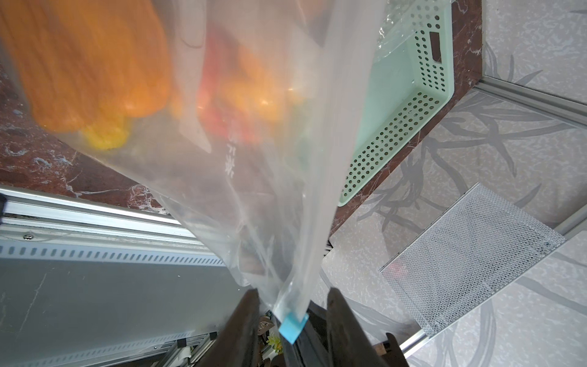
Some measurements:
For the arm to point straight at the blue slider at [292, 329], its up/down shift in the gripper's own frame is 2 centimetres down.
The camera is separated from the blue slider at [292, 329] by 10 centimetres.
